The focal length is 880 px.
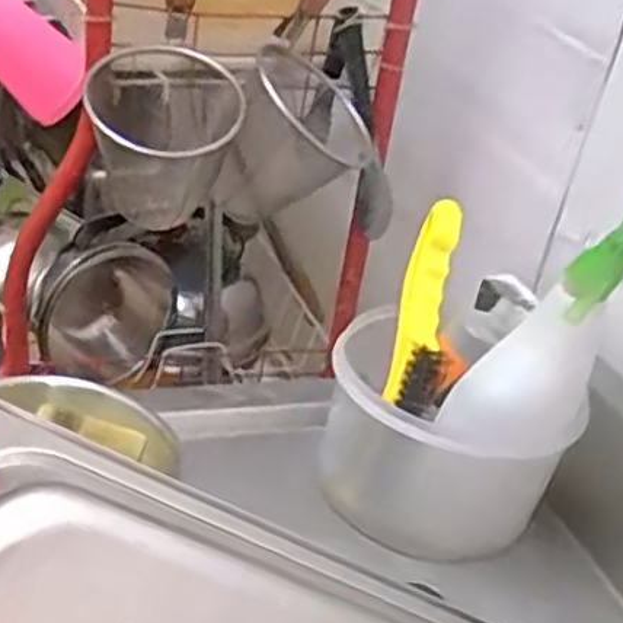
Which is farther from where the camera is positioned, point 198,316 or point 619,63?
point 198,316

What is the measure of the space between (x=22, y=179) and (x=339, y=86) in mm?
607

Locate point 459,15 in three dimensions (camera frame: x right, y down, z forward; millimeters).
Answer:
(153, -317, 1042)

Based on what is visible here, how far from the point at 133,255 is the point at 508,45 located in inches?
17.86

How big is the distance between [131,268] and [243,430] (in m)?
0.359

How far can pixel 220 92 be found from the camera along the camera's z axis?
898 millimetres

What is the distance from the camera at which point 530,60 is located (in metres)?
0.901

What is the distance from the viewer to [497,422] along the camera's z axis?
61.2 cm

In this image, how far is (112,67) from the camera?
0.864m

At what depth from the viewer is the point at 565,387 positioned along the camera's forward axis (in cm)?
59.4

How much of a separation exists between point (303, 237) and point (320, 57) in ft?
1.155

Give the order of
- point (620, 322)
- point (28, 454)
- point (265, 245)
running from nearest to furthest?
point (28, 454) → point (620, 322) → point (265, 245)

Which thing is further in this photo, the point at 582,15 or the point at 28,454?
the point at 582,15

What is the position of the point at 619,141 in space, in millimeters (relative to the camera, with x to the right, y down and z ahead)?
(247, -135, 797)

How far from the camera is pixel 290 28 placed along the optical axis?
889 millimetres

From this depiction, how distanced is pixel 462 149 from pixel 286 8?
23.1 cm

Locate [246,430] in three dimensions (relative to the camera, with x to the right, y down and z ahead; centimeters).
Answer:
(-5.7, 10.4, 75.3)

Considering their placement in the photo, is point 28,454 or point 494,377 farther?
point 494,377

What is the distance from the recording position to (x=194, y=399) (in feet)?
2.493

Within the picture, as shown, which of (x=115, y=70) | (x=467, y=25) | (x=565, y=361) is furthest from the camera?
(x=467, y=25)

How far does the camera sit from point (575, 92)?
32.43 inches

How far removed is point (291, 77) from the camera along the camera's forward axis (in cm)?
90.5

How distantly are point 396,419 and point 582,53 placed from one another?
1.267ft
